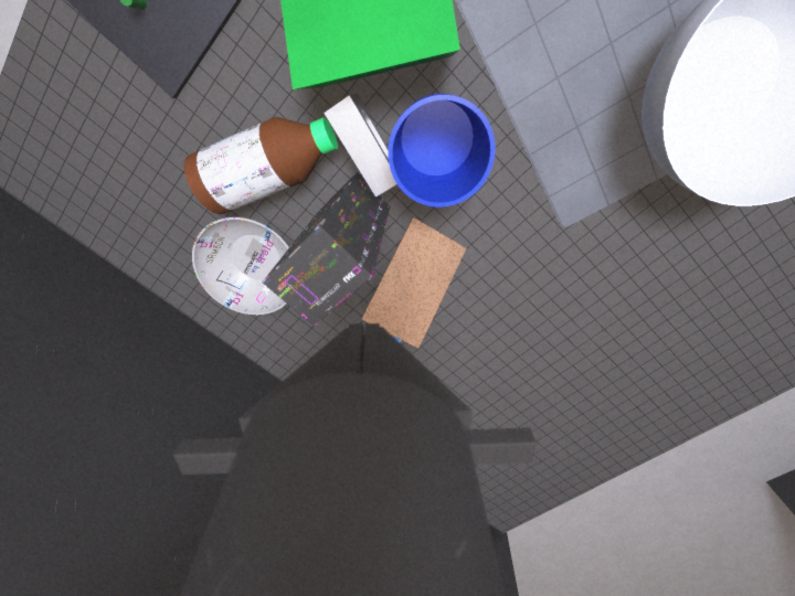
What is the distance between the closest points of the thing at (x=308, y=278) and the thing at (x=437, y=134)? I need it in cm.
4.1 centimeters
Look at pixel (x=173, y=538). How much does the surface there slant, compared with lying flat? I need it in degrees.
90 deg
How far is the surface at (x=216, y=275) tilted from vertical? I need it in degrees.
44 deg
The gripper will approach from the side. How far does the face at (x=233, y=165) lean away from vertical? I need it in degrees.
75 deg
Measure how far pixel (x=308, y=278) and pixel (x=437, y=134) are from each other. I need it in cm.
21.3 centimeters
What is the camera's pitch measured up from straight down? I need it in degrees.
29 deg
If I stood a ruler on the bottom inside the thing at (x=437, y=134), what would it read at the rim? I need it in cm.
9.4 centimeters
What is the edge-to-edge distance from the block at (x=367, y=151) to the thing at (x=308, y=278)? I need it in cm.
0.8 centimeters
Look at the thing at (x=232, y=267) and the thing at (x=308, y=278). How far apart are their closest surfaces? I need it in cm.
3.8 centimeters
